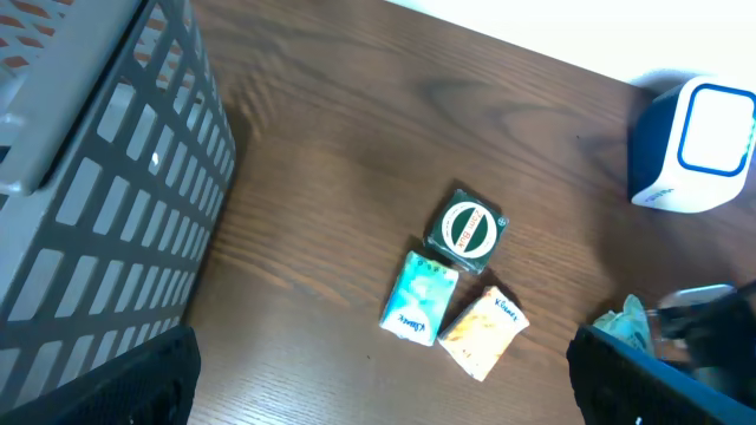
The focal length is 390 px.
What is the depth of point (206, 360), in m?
0.351
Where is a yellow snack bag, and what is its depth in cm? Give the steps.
Location: (478, 335)
Opposite edges: (457, 361), (514, 303)
Span in the image = sqrt((514 - 457)**2 + (361 - 303)**2) = 81 px
True span ~ 7.6 cm
Distance from the camera = focal length * true span / span in the image = 390 * 7.6 / 81 = 36.6 cm
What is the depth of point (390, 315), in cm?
35.1
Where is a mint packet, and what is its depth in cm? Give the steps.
Location: (427, 281)
Opposite edges: (404, 337), (435, 261)
Span in the image = sqrt((435 - 404)**2 + (337 - 261)**2) = 82 px
True span ~ 7.6 cm
Distance from the camera = focal length * true span / span in the image = 390 * 7.6 / 82 = 36.1 cm
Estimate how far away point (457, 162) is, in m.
0.422
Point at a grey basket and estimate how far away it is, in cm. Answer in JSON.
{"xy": [119, 146], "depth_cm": 16.2}
